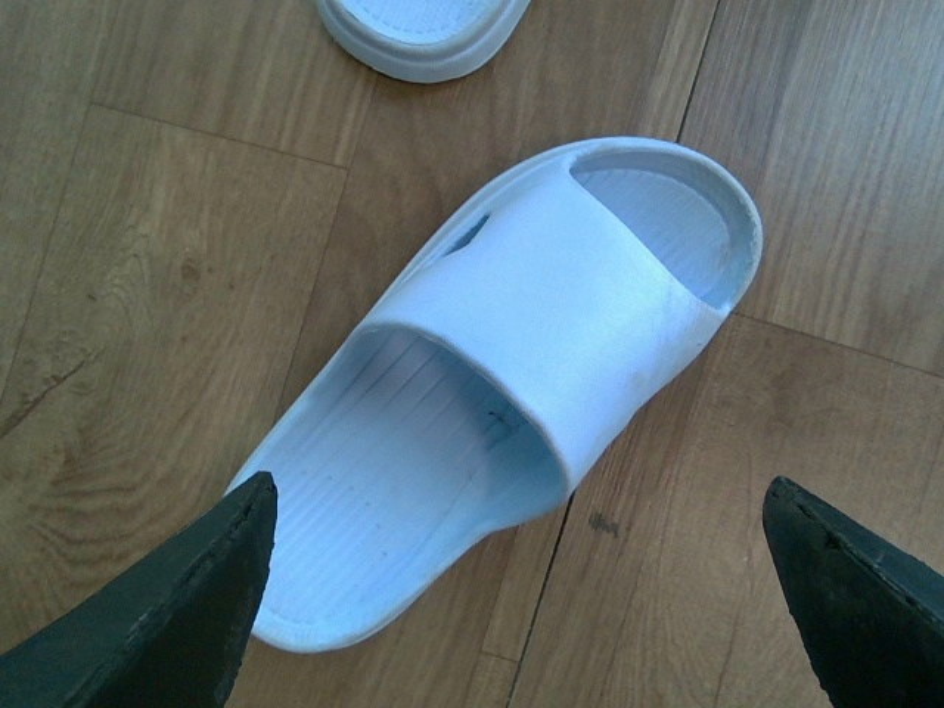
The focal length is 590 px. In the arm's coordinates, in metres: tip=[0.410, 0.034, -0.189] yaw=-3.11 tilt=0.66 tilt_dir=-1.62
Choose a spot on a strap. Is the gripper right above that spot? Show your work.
Strap: pixel (546, 295)
Where the gripper would land: (470, 462)
Error right in the image ≈ 0.021 m
Error up in the image ≈ 0.054 m
Image right, in the arm's axes = (cos(yaw), sin(yaw)) = (cos(-3.11), sin(-3.11)) = (-1.000, -0.032)
Image up, in the arm's axes = (-sin(yaw), cos(yaw)) = (0.032, -1.000)
Move = error right × image right + error up × image up = 0.021 × (-1.000, -0.032) + 0.054 × (0.032, -1.000) = (-0.019, -0.055) m
New position = tip + move = (0.410, 0.034) + (-0.019, -0.055) = (0.391, -0.021) m
Distance to move = √((-0.019)² + (-0.055)²) = 0.058 m
Lined up (within 0.02 m)? 0.058 ≥ 0.02, so no
